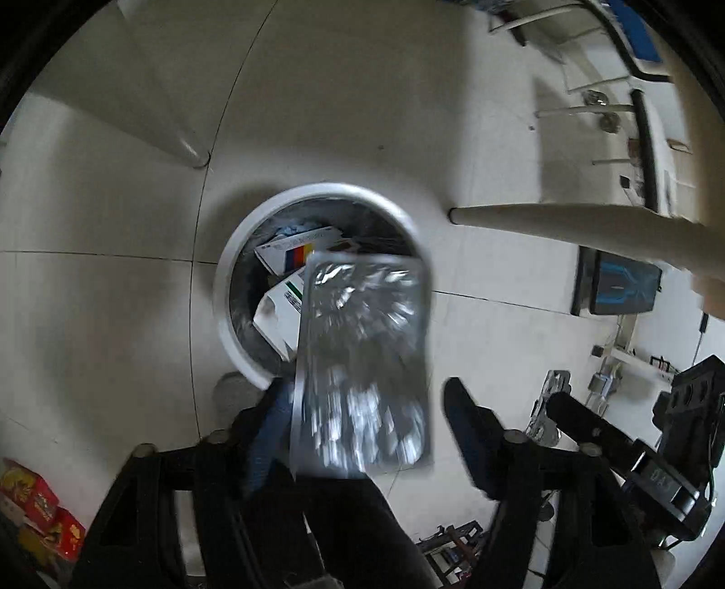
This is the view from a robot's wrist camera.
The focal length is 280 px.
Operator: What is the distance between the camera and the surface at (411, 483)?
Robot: Approx. 81.6cm
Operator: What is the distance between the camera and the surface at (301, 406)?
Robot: Approx. 10.4cm
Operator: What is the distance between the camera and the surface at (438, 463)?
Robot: Approx. 83.4cm
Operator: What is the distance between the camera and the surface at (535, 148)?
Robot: Approx. 65.7cm
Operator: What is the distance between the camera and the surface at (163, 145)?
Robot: Approx. 24.0cm
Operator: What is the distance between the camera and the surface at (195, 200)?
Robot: Approx. 42.4cm
